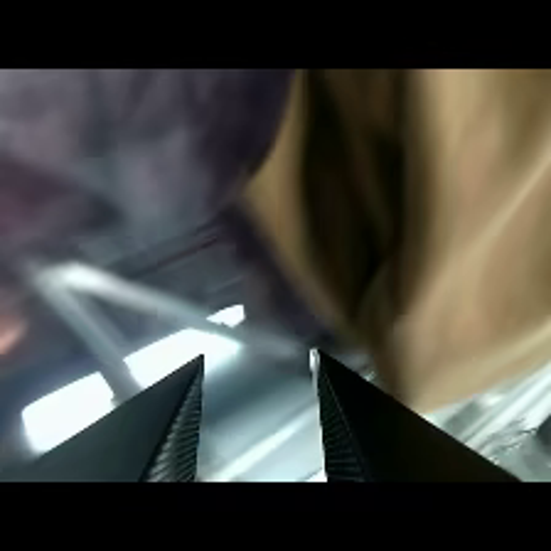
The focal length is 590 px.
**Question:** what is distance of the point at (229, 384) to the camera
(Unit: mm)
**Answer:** 250 millimetres

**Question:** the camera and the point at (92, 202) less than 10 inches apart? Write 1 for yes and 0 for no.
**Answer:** 1

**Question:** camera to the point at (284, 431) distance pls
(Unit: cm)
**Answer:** 28.8 centimetres

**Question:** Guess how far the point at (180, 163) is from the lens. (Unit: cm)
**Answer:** 19.1 centimetres

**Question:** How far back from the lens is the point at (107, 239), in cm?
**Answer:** 18.6 centimetres

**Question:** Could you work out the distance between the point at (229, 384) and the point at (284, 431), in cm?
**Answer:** 5.4 centimetres

